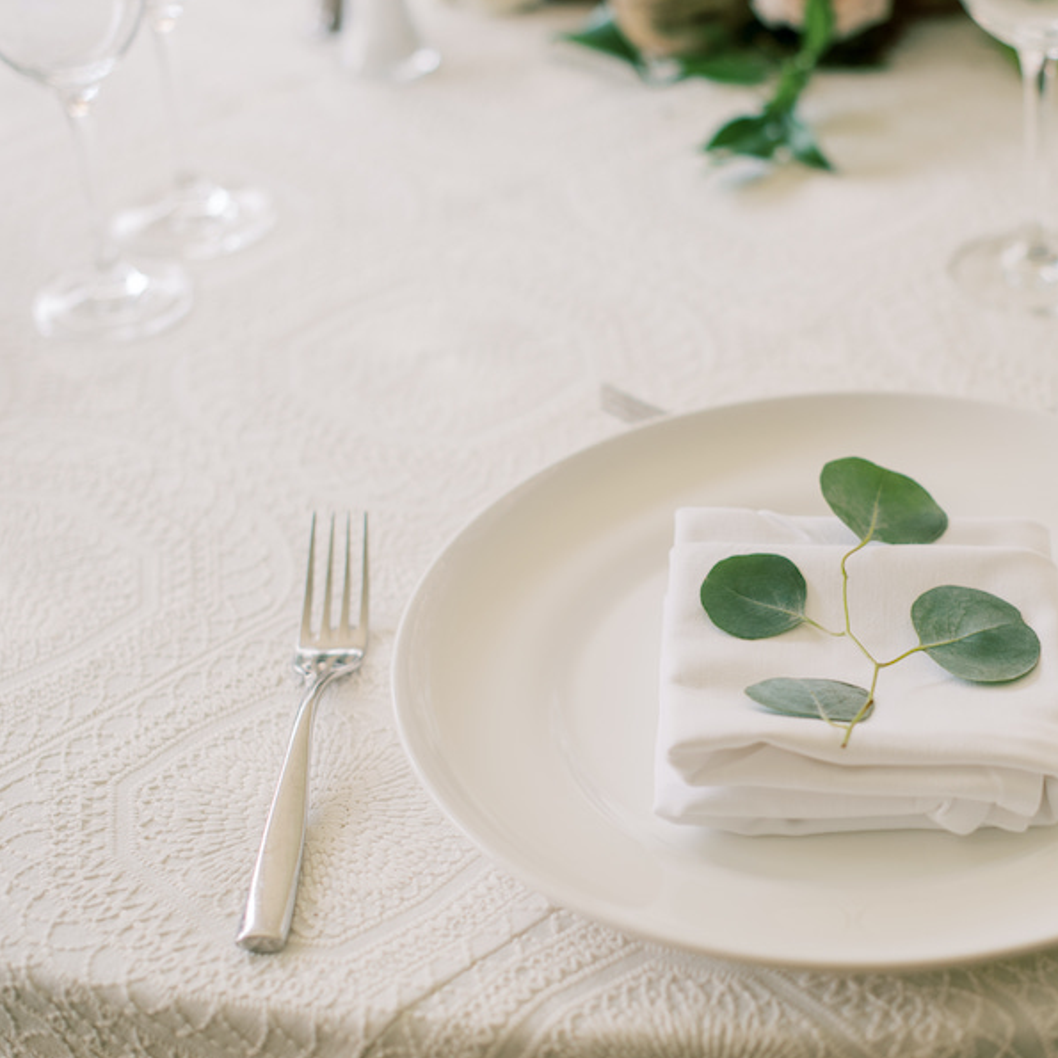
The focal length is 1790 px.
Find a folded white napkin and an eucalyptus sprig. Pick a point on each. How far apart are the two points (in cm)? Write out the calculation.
Folded white napkin: pixel (911, 717), depth ≈ 55.1 cm
Eucalyptus sprig: pixel (934, 614), depth ≈ 58.3 cm
Difference across the image ≈ 3.3 cm
Depth difference = 58.3 − 55.1 = 3.2 cm
Total distance = √(difference across the image² + depth difference²) = √(3.3² + 3.2²) = 4.6 cm
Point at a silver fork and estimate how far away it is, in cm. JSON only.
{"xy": [296, 770], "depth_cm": 60.0}
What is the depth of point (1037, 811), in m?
0.55
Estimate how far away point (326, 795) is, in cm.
60.3
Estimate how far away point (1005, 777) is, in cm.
53.8
